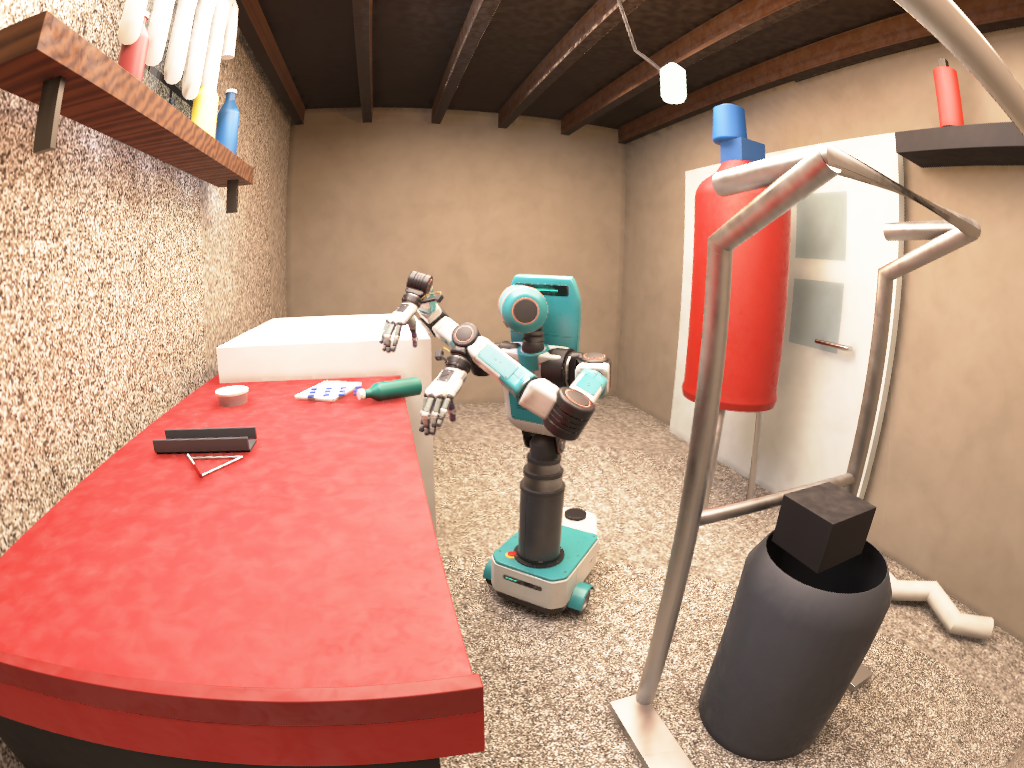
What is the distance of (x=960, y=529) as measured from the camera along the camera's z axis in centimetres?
145.8

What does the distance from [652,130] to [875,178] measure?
359.2cm

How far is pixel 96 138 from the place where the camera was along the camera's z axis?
2.839 feet

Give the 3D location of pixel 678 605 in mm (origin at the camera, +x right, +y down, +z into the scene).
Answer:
(437, 581, 1124)

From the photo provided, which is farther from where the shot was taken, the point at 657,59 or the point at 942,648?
the point at 657,59

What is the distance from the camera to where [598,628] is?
1.633 m

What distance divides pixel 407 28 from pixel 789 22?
2151 mm

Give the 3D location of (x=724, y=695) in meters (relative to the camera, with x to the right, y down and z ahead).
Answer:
(0.595, 0.872, 1.064)

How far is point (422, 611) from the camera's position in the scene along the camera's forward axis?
55.3 centimetres

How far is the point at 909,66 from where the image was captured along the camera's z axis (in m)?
1.430

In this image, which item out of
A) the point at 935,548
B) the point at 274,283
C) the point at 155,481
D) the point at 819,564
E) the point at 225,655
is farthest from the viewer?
the point at 274,283

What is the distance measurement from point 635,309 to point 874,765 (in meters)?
4.096

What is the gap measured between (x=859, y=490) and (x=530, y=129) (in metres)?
3.938

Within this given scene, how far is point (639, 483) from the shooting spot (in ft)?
9.498

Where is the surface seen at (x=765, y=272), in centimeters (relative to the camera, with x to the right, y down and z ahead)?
(124.3, -54.7, 210.1)

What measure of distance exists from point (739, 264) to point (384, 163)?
10.198 feet

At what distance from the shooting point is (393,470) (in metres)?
0.972

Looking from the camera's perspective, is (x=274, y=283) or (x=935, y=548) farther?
(x=274, y=283)

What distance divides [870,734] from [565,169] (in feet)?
15.153

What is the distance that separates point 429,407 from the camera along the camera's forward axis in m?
1.110

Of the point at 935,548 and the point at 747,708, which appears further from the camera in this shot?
the point at 935,548

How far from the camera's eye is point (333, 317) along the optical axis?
8.486ft

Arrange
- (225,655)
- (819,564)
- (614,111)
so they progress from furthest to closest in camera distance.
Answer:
(614,111) > (819,564) > (225,655)
